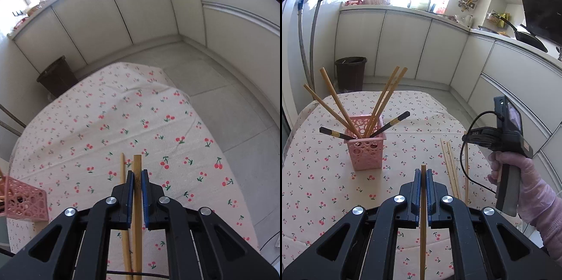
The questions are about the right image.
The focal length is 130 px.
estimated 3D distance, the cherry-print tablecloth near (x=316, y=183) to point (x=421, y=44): 122.6 cm
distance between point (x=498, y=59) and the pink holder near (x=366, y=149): 101.1 cm
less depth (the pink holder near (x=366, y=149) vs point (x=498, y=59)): The pink holder near (x=366, y=149)
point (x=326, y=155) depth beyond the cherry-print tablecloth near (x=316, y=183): 5.6 cm
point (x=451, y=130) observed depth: 46.3 cm
